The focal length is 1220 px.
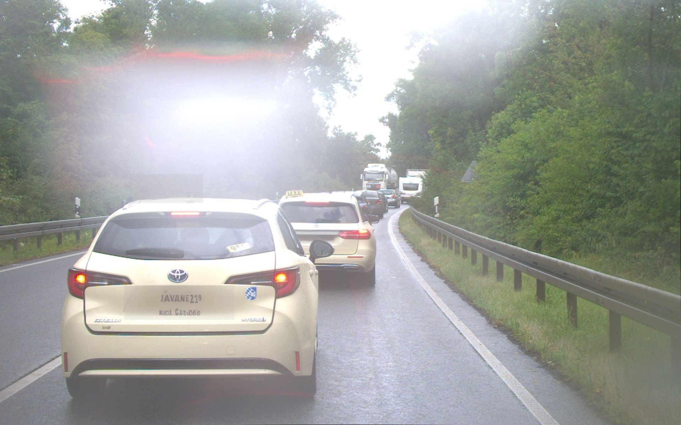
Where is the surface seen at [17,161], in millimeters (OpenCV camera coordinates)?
(-9267, -1342, 35126)

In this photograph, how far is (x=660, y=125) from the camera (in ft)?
83.0

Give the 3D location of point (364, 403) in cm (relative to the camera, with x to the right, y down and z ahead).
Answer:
(19, 137, 861)

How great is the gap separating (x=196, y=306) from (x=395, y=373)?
287 cm

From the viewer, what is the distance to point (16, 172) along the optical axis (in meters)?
32.3

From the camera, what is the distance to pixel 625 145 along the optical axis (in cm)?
2397

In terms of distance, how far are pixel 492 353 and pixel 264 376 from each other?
3966 millimetres

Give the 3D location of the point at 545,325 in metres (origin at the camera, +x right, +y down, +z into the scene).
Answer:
(2.17, 1.23, 12.74)

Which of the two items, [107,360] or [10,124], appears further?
[10,124]

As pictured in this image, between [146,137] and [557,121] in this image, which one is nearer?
[557,121]

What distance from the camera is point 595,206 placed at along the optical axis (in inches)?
1055

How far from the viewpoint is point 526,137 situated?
121 feet

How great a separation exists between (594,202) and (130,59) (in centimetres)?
3521

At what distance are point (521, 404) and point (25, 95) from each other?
1556 inches

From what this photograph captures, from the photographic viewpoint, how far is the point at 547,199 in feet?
103

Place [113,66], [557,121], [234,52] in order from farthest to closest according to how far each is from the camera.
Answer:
[234,52] → [113,66] → [557,121]

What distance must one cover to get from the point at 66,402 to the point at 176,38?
64869mm

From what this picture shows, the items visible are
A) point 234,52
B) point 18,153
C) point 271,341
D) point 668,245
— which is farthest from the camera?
point 234,52

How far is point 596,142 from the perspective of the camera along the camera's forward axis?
2745cm

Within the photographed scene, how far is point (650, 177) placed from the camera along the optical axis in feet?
75.5

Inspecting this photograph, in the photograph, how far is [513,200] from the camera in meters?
34.9

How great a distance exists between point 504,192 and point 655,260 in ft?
53.0

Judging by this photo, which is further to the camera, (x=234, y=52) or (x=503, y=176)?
(x=234, y=52)
